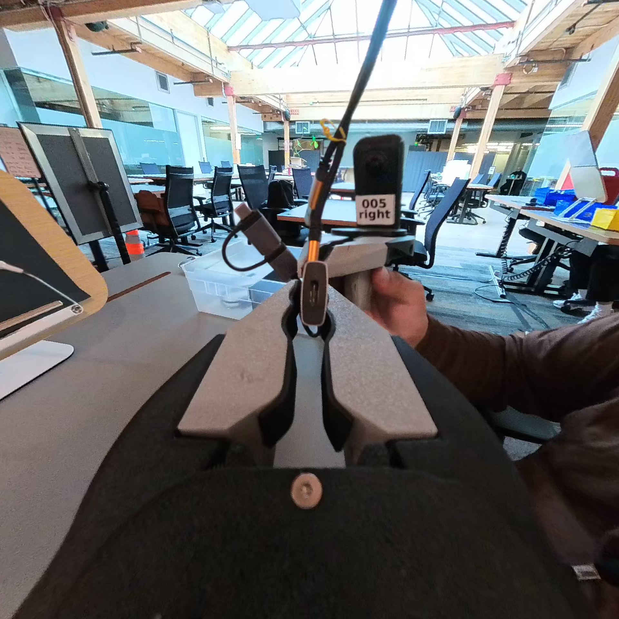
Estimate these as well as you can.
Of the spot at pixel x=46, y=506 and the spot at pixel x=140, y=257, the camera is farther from the spot at pixel x=140, y=257.
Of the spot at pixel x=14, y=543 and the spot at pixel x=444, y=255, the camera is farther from the spot at pixel x=444, y=255.
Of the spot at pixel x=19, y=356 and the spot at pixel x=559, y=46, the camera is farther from the spot at pixel x=559, y=46.
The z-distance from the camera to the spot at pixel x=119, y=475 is six centimetres.
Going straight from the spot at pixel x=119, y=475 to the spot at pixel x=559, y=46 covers eight hundred centimetres.
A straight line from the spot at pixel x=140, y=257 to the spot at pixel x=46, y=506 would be one hundred eighty-three centimetres long.
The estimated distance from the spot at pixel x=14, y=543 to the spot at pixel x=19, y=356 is thirty-one centimetres.
